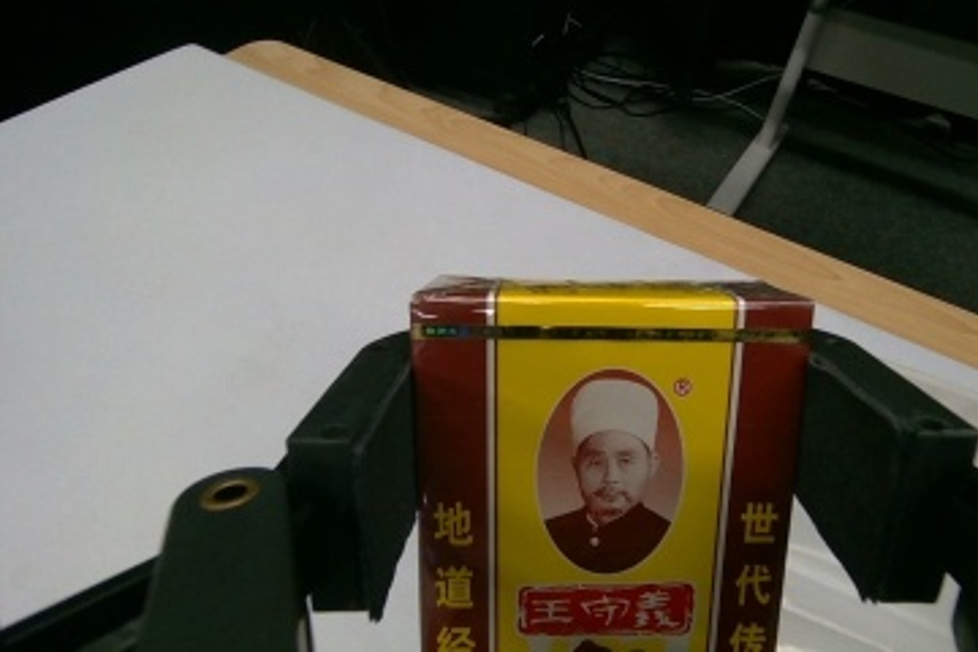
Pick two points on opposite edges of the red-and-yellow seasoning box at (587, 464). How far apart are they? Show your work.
Physical span: about 5.6 cm
Endpoints: (419, 464), (794, 464)
Span in the image = 794 - 419 = 375 px
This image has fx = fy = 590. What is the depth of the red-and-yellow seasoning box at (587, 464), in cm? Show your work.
Distance = focal length * physical span / span in the image = 590 * 5.6 / 375 = 8.8 cm
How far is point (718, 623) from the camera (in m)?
0.092
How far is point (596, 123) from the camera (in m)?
1.624
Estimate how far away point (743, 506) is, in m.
0.090
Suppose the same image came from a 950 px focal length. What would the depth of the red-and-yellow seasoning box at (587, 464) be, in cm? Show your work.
Distance = focal length * physical span / span in the image = 950 * 5.6 / 375 = 14.2 cm
